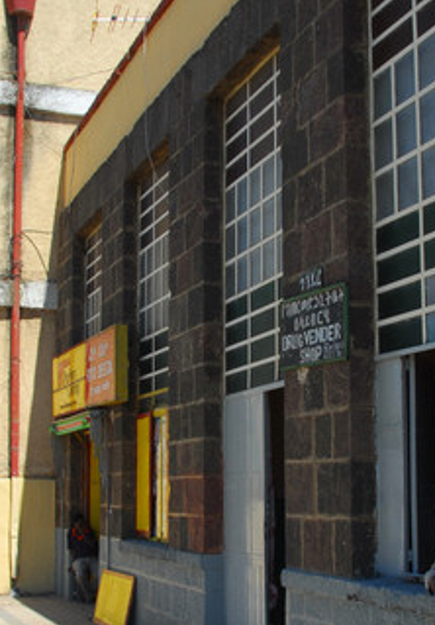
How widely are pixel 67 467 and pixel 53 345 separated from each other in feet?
7.02

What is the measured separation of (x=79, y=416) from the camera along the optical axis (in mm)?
16592

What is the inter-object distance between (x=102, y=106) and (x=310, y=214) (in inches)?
324

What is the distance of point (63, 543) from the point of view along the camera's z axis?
18065 mm

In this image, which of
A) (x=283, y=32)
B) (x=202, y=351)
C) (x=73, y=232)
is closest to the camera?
(x=283, y=32)

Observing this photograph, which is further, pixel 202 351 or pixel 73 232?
pixel 73 232

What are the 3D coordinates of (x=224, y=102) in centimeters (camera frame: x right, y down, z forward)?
(7, -215, 1177)

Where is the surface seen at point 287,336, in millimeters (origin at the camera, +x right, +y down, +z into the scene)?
(551, 186, 9079)

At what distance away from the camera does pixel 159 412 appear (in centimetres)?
1342

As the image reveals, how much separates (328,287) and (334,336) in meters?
0.39

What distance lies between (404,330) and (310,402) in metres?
1.24

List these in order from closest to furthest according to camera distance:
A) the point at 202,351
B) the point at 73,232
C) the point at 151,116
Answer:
the point at 202,351 < the point at 151,116 < the point at 73,232

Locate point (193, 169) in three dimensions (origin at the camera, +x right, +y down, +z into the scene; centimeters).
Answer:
(-25, -148, 1191)

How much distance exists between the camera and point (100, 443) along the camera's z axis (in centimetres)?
1510

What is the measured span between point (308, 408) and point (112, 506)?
6549 millimetres

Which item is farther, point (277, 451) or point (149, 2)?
point (149, 2)

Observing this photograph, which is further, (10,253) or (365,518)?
(10,253)

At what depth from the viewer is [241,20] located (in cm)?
1066

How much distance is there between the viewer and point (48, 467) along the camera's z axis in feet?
61.9

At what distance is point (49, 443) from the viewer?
1891 centimetres

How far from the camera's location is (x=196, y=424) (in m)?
11.4

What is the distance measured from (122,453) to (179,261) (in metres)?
3.26

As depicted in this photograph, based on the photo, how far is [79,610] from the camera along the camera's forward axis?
16.1 meters
